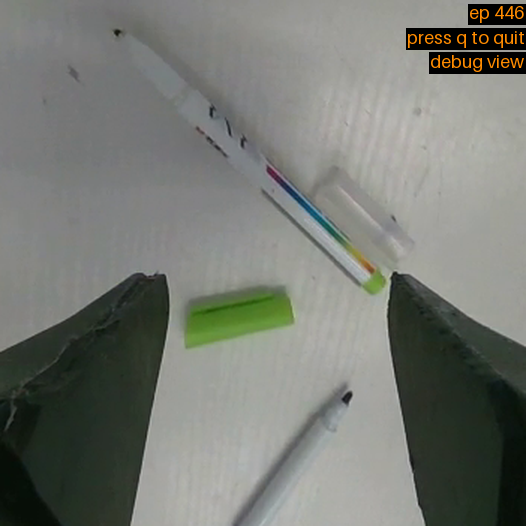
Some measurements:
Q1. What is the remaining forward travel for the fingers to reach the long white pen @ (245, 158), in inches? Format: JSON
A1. {"estimate_in": 2.5}

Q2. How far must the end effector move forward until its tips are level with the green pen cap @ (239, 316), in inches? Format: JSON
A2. {"estimate_in": 1.2}

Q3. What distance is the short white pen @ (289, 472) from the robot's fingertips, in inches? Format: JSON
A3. {"estimate_in": 5.1}

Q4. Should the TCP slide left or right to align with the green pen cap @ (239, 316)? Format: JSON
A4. {"estimate": "left"}

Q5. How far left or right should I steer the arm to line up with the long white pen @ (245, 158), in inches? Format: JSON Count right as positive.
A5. {"right_in": -0.4}

